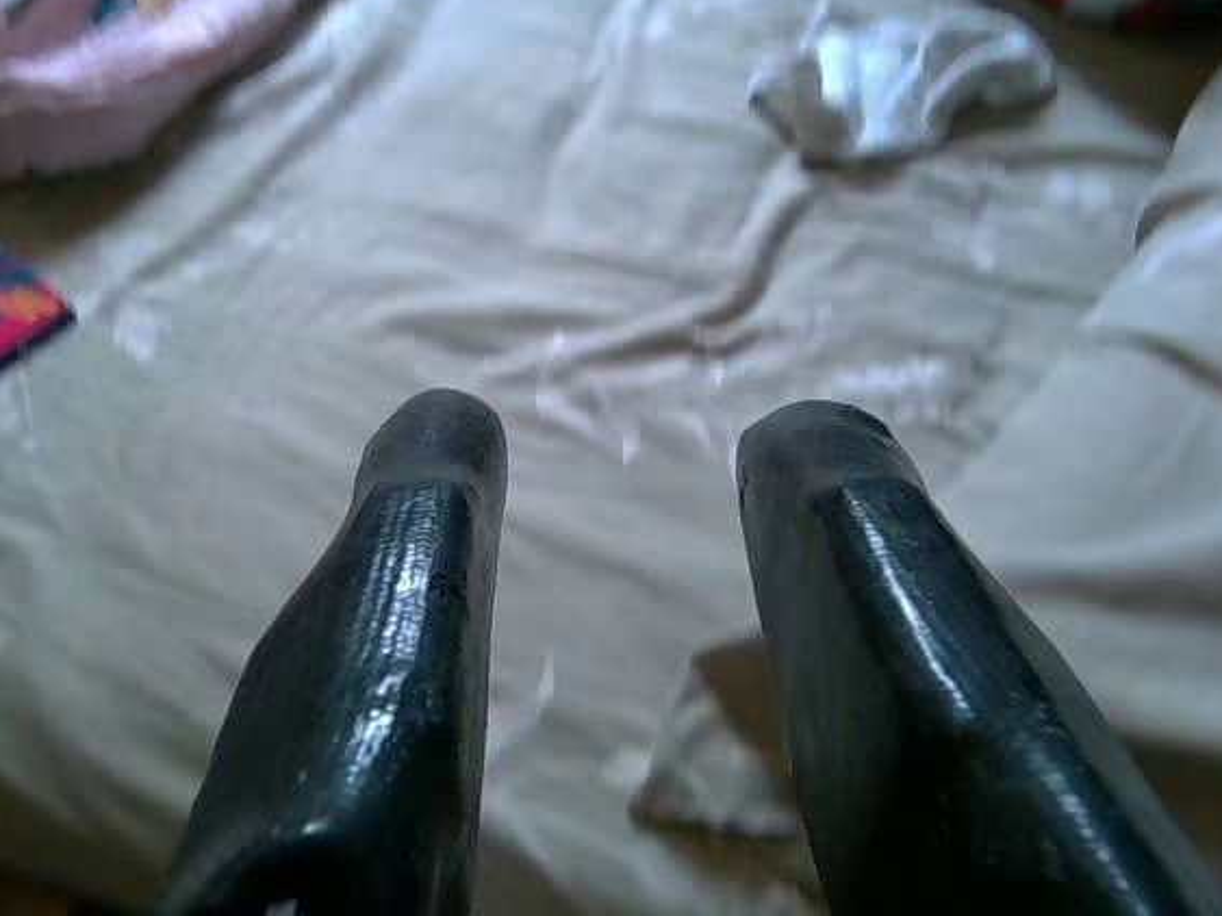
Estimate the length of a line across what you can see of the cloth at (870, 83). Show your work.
Real size ~ 22.0 cm
Endpoints: (749, 83), (1053, 83)
Size in the image = 1053 - 749 = 304 px
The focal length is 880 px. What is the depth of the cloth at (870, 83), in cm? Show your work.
Distance from the camera = focal length * real size / size in the image = 880 * 22.0 / 304 = 63.7 cm
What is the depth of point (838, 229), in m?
0.563
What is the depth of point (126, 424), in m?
0.464
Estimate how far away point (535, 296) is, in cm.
52.5
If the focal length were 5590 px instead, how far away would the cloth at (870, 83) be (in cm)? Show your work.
Distance from the camera = focal length * real size / size in the image = 5590 * 22.0 / 304 = 404.5 cm
